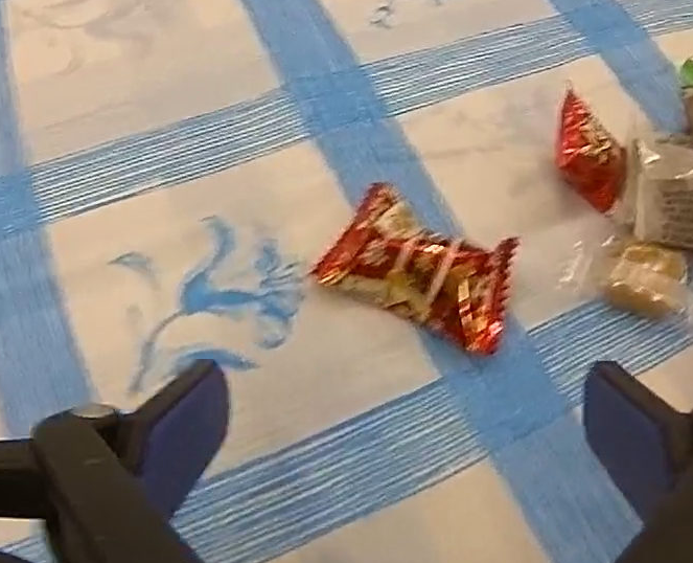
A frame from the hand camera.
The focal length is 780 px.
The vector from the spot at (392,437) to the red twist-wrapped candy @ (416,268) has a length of forty-seven millimetres.
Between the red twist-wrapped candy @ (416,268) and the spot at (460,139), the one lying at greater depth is the spot at (460,139).
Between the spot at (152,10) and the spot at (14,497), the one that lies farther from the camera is the spot at (152,10).
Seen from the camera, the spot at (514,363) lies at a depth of two hundred seventeen millimetres.
